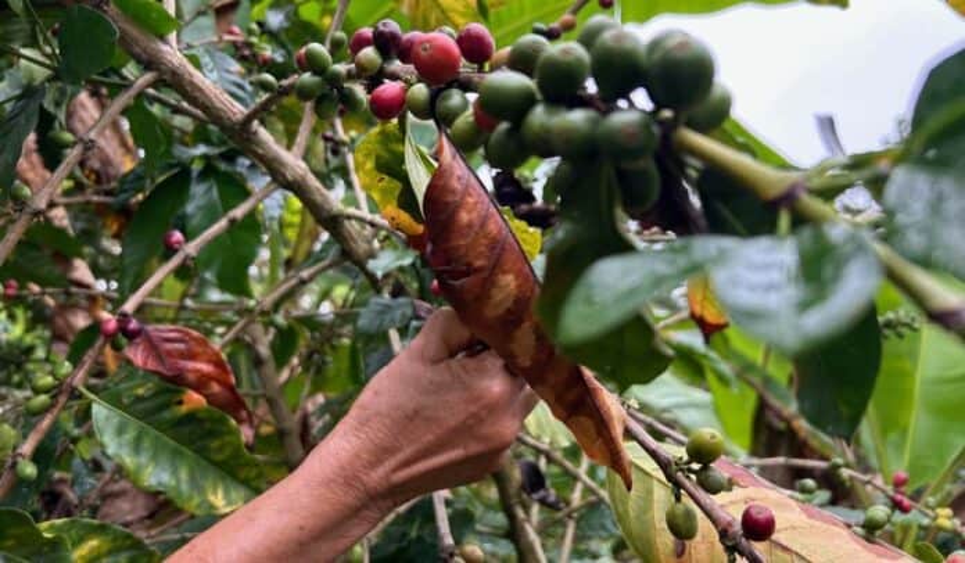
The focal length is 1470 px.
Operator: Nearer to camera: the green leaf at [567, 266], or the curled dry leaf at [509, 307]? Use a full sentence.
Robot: For the green leaf at [567, 266] versus the curled dry leaf at [509, 307], closer to the camera is the green leaf.
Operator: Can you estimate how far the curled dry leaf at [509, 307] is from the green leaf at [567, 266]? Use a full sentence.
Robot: The green leaf at [567, 266] and the curled dry leaf at [509, 307] sit about 0.082 m from each other.
